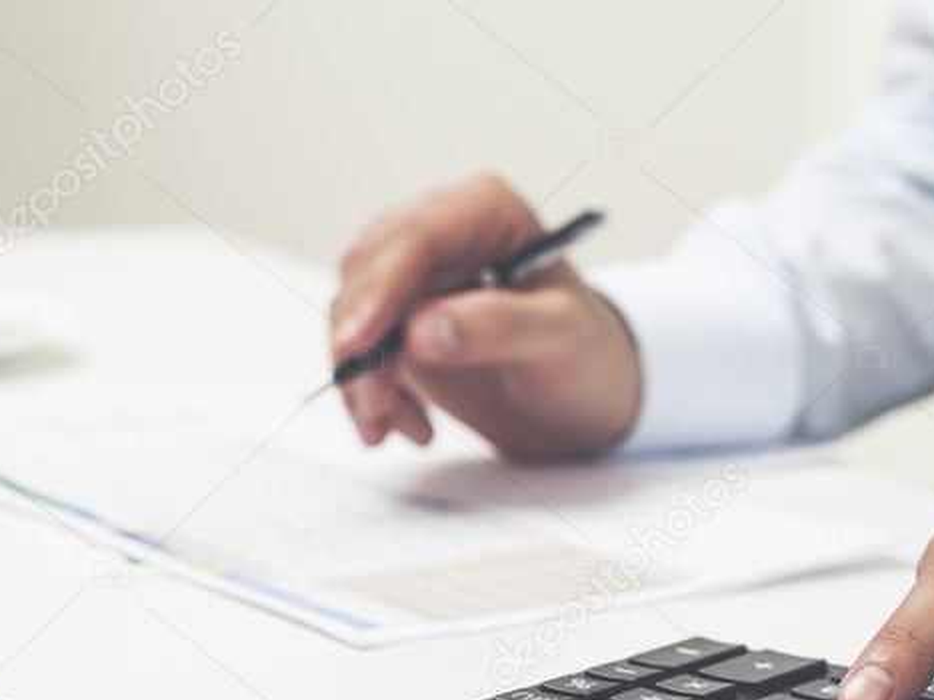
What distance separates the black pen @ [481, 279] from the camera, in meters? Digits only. 1.134
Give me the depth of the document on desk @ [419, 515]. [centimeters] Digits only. 105.2
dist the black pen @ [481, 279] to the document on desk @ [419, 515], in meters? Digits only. 0.121
